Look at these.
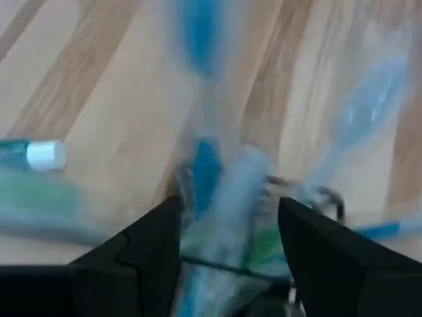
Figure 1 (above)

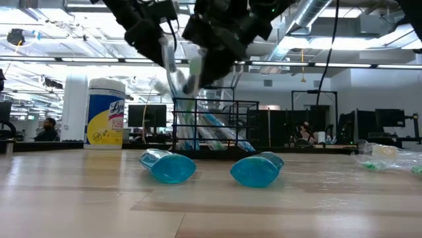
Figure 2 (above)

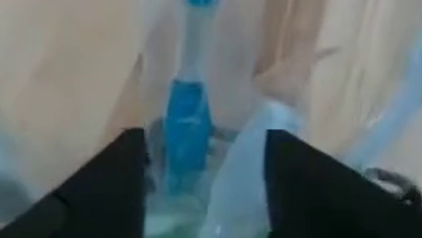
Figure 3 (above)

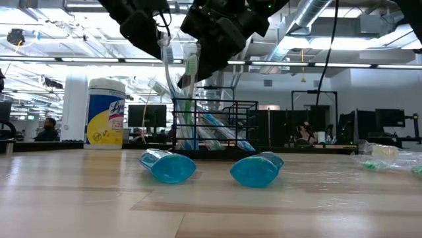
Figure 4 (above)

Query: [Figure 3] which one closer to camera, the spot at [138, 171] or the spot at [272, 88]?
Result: spot at [138, 171]
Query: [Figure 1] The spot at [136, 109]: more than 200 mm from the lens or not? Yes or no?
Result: yes
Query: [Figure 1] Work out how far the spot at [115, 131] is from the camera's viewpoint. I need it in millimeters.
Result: 237
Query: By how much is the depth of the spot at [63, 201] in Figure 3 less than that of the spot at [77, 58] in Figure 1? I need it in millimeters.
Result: 186
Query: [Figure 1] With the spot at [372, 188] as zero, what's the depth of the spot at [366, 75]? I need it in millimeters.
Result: 37
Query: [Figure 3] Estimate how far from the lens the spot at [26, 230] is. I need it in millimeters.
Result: 64
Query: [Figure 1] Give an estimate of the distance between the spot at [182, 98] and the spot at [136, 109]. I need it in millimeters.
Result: 41
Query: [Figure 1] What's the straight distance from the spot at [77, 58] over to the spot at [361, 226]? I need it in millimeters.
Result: 282
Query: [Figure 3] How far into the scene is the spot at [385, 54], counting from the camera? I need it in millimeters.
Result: 266
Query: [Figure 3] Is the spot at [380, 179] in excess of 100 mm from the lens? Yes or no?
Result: yes
